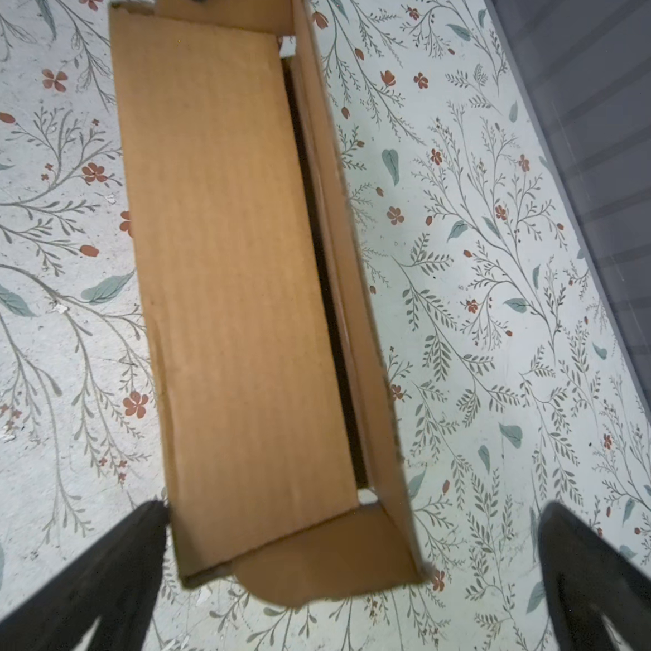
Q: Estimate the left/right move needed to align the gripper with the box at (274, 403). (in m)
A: Maybe 0.020 m left.
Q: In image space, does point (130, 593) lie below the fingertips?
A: Yes.
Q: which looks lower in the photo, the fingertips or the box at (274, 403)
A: In the photo, the fingertips appear lower than the box at (274, 403).
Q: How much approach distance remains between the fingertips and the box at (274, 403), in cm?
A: About 1.8 cm, forward only.
